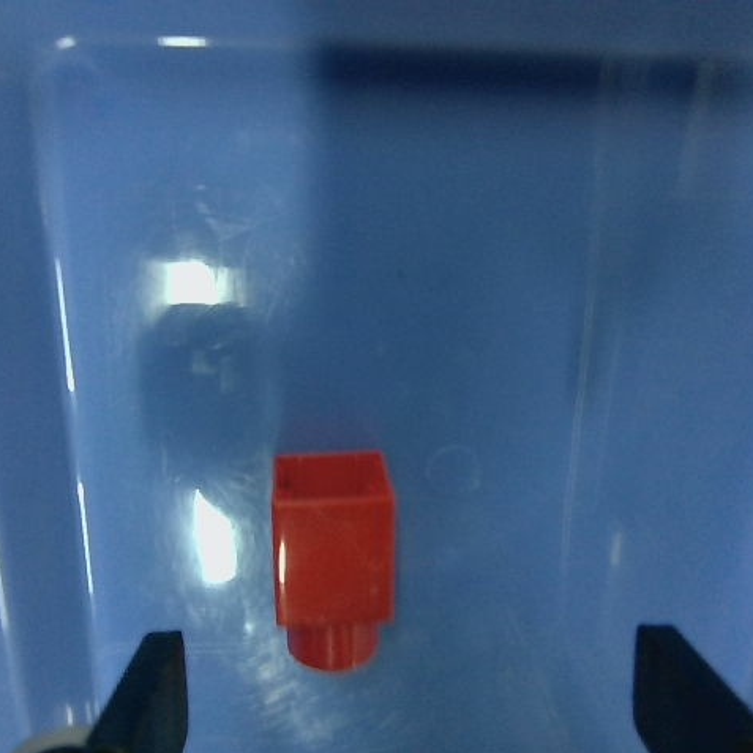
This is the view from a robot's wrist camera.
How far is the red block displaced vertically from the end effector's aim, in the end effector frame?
Up by 0.022 metres.
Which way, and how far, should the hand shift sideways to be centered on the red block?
Left by 0.017 metres.
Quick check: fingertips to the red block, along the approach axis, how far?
0.029 metres.
